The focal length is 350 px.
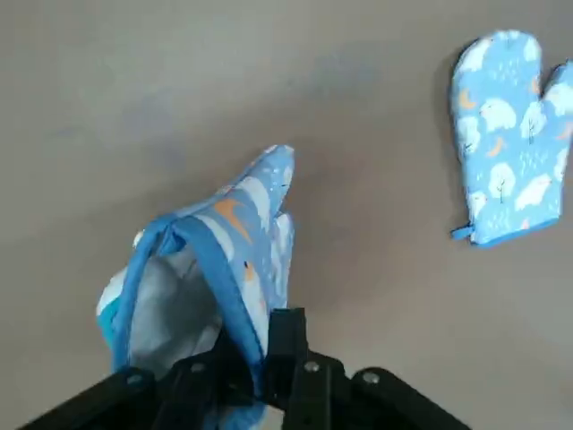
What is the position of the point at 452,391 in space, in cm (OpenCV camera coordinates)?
(28.0, 29.6, 58.9)

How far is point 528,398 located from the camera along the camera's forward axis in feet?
2.06

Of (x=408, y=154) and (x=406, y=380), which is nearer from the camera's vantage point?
(x=408, y=154)

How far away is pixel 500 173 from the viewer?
0.43 meters

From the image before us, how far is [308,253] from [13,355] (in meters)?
0.39

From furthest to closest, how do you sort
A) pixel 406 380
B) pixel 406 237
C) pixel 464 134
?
pixel 406 380
pixel 406 237
pixel 464 134

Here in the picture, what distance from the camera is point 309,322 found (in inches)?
19.18

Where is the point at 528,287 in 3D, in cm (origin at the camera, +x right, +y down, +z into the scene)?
(37.3, 10.7, 53.5)

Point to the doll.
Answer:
(107, 322)

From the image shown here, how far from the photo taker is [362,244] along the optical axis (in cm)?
45.6

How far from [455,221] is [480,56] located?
0.20 metres

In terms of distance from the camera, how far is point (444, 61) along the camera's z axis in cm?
39.0

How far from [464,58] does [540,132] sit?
0.14 m

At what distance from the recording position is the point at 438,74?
39.5 cm

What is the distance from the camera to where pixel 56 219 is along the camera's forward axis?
38.0cm

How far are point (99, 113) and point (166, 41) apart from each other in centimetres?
9.9

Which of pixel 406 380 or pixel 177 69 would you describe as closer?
pixel 177 69

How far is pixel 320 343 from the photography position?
504 mm
